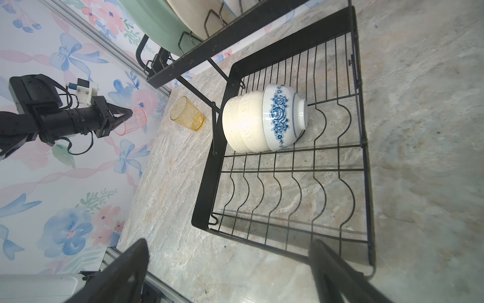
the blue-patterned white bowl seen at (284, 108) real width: 72 millimetres.
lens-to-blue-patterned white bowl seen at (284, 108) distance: 264 millimetres.
